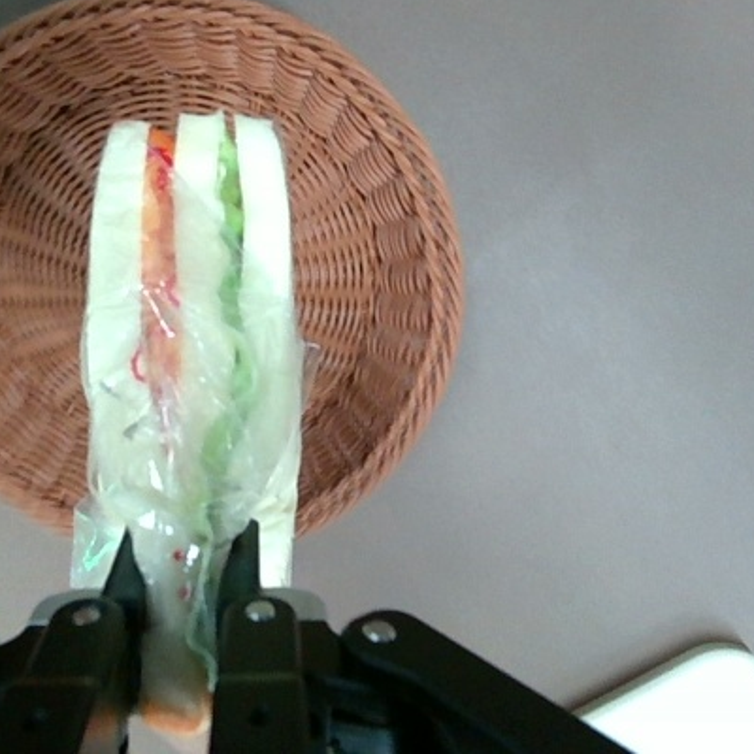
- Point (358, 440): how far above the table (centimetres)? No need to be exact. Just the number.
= 5
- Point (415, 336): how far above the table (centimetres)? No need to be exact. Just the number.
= 5
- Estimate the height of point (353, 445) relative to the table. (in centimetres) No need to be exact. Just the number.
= 5
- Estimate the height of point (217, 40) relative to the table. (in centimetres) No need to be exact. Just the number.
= 5
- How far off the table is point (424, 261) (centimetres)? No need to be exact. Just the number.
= 5
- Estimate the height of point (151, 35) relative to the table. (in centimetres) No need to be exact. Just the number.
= 4
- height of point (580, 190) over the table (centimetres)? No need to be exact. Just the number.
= 0
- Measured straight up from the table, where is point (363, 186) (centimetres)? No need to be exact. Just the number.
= 2
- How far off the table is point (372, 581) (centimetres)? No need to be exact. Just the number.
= 0
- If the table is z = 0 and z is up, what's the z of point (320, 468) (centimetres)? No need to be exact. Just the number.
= 4
